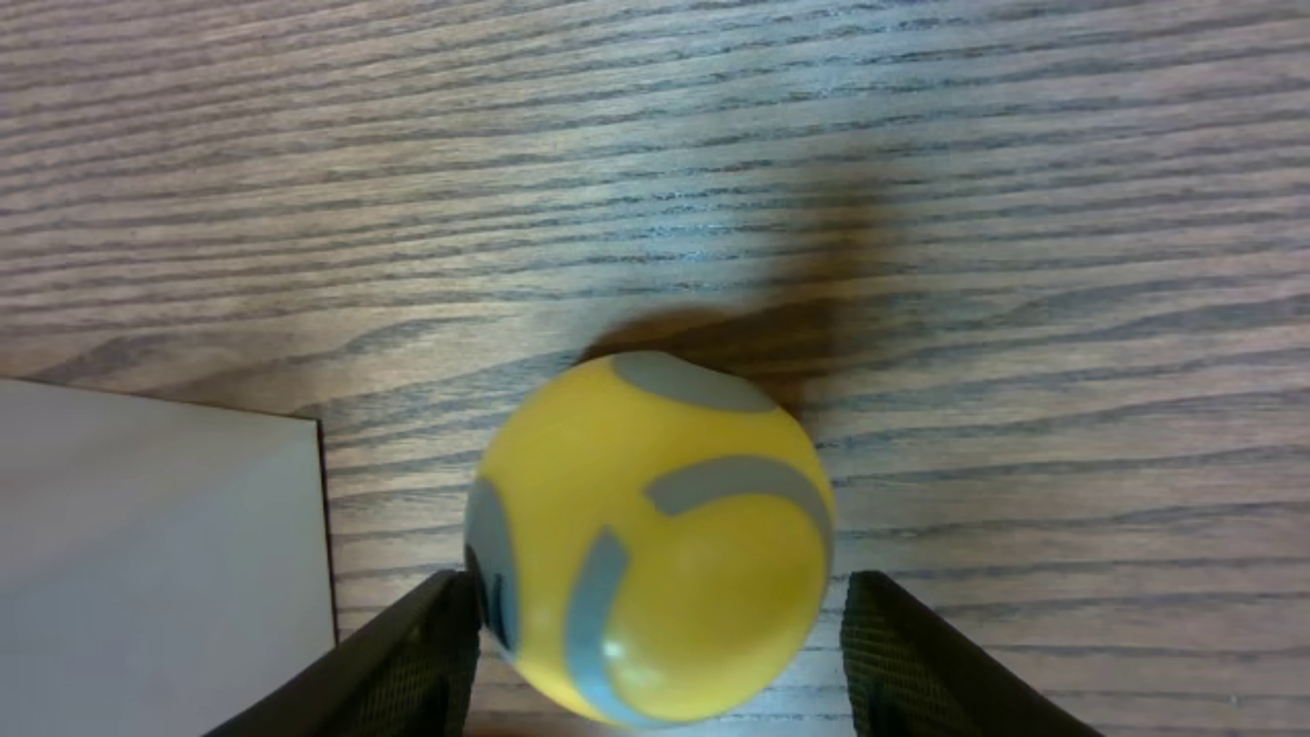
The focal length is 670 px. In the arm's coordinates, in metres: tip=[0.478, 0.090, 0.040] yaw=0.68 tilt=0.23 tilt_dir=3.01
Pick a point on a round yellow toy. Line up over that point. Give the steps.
Round yellow toy: pixel (647, 521)
Spot straight below the gripper: (647, 609)
Gap right in the image ≈ 0.001 m
Gap up in the image ≈ 0.015 m
Image right, in the arm's axes = (cos(yaw), sin(yaw)) = (cos(0.68), sin(0.68)) = (0.778, 0.629)
Image up, in the arm's axes = (-sin(yaw), cos(yaw)) = (-0.629, 0.778)
Move = gap right × image right + gap up × image up = 0.001 × (0.778, 0.629) + 0.015 × (-0.629, 0.778) = (-0.009, 0.012) m
Goal = tip + move = (0.478, 0.090) + (-0.009, 0.012) = (0.469, 0.102) m
Distance to move = √((-0.009)² + 0.012²) = 0.015 m
Lined up before the move (within 0.02 m)? 0.015 < 0.02, so yes
